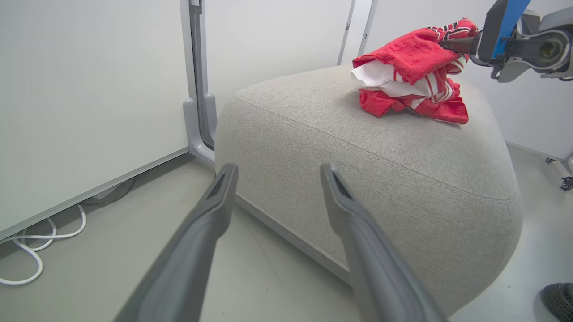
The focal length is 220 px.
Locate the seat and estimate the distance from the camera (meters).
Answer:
(358, 147), 0.326 meters

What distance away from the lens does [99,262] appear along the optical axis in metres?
0.457

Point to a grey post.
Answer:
[199,89]

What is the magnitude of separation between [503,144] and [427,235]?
267mm

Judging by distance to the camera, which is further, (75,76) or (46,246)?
(46,246)

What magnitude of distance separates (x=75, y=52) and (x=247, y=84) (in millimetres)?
533

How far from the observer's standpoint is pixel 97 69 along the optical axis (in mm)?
447

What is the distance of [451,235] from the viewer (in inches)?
10.51

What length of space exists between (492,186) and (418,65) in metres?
0.190

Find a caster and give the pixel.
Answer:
(566, 183)

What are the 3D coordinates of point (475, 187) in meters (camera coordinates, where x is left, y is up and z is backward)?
(-0.238, -0.041, -0.268)

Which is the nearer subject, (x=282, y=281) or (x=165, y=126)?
(x=282, y=281)

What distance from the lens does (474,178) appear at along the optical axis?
27.6cm

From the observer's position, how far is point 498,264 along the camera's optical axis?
0.267 meters

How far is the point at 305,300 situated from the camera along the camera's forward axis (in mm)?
450

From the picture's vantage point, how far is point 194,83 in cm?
67.1

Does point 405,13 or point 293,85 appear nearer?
point 293,85

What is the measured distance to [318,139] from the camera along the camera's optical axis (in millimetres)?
353

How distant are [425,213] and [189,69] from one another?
668mm

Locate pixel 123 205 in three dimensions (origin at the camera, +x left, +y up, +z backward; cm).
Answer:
(45.5, -14.1, -59.5)
